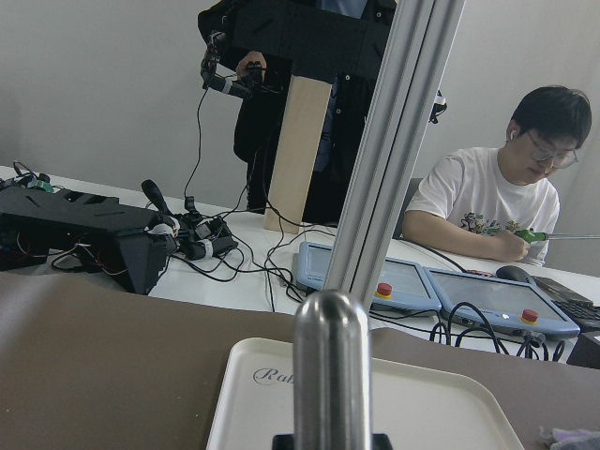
Q: Straight-line distance, the spot at (x=89, y=204) to the spot at (x=561, y=281)?
1. 125.5 cm
2. 462.2 cm
3. 240.8 cm
A: 1
Q: What's the distance to the spot at (x=50, y=337) from the camera position?
1. 76.6 cm
2. 129.5 cm
3. 219.2 cm
4. 45.2 cm
A: 4
Q: Estimate the camera's range to the spot at (x=115, y=342).
1. 46.7 cm
2. 22.8 cm
3. 95.5 cm
4. 11.1 cm
A: 1
